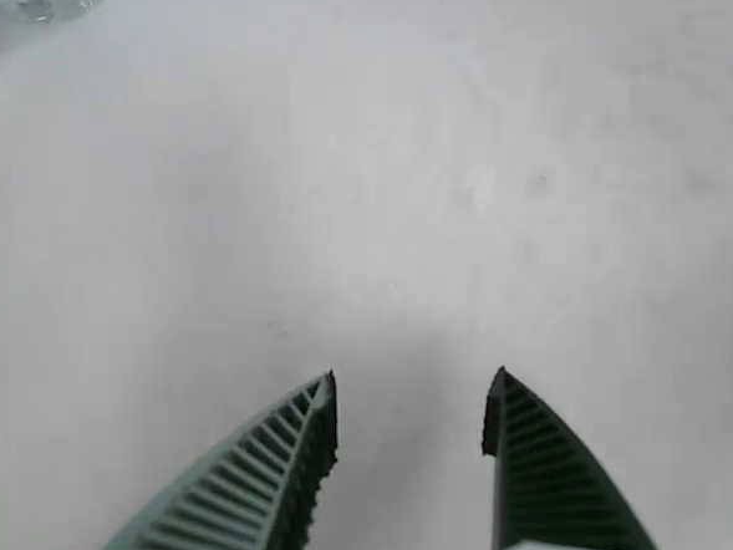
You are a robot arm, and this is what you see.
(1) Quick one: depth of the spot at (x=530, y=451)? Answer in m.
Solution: 0.10
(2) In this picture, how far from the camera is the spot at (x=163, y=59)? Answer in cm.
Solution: 23
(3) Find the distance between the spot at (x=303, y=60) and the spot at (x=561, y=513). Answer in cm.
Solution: 18
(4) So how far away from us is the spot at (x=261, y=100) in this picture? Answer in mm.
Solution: 212
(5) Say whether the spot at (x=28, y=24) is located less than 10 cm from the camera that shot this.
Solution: No.
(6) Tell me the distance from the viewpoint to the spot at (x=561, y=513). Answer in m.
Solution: 0.09
